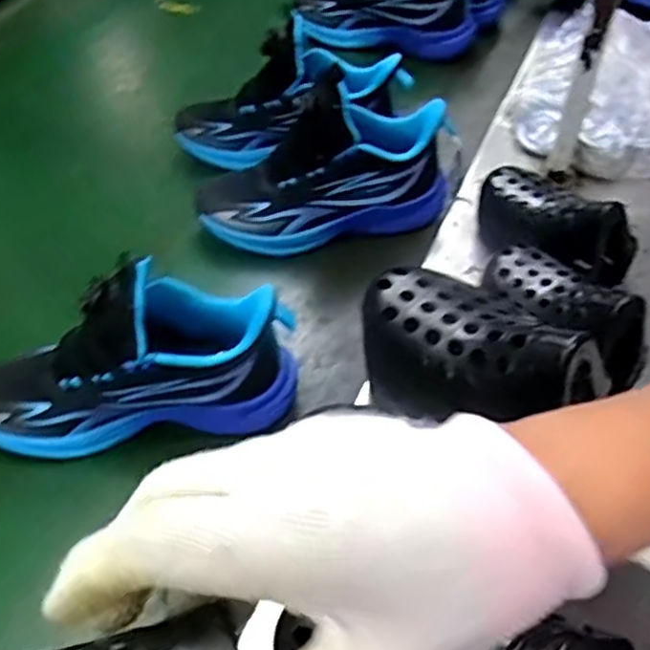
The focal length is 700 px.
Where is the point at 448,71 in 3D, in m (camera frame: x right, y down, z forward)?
(0.161, -0.331, 0.926)

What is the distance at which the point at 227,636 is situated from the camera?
0.188m

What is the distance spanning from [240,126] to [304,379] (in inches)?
12.86

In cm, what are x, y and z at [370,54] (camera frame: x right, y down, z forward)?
(6.4, -38.4, 100.7)

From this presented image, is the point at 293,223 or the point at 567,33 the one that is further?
the point at 567,33

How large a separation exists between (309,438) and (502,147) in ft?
2.222

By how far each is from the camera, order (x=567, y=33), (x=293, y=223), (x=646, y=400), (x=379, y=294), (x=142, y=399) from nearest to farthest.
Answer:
(x=646, y=400) → (x=379, y=294) → (x=142, y=399) → (x=293, y=223) → (x=567, y=33)

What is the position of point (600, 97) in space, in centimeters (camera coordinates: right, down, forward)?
(30.4, -25.0, 78.5)

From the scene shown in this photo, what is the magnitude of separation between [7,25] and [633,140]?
2.933ft

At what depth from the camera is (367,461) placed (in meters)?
0.197

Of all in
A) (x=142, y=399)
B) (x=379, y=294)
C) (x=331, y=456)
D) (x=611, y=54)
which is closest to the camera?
(x=331, y=456)

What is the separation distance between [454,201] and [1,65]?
0.764 meters

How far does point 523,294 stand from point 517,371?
17.0 cm

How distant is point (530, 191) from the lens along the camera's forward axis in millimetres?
624

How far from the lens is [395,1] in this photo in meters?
0.929

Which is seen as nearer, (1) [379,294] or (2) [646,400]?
(2) [646,400]

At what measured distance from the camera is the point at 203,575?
0.569ft

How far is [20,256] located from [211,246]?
62.5 centimetres

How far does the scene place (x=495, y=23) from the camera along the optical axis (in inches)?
42.22

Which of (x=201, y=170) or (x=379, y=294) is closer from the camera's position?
(x=379, y=294)

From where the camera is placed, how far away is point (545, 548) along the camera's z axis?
18.3 cm

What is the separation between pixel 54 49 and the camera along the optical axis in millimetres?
1122

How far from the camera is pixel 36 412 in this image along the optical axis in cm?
51.3
